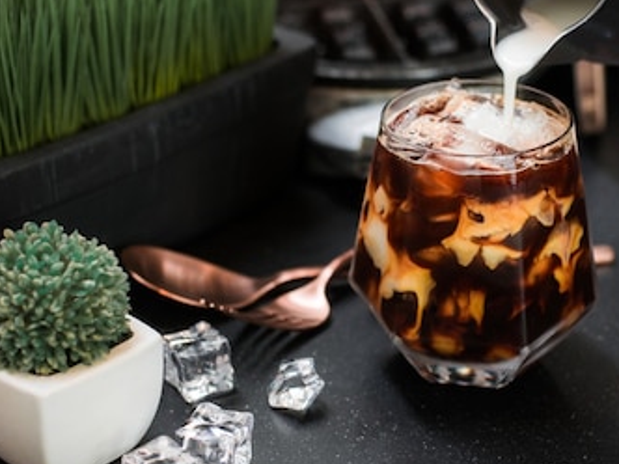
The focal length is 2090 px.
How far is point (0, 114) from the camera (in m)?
0.73
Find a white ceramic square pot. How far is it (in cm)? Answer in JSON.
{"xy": [60, 407], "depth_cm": 66.2}
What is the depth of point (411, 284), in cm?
70.4
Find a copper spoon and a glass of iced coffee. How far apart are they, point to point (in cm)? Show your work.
Copper spoon: at (263, 312), depth ≈ 77.1 cm
Glass of iced coffee: at (474, 232), depth ≈ 68.9 cm
Gap across the image ≈ 8.1 cm
Depth gap = 77.1 - 68.9 = 8.2 cm
Straight-line distance = √(gap across the image² + depth gap²) = √(8.1² + 8.2²) = 11.5 cm
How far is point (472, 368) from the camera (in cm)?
71.4
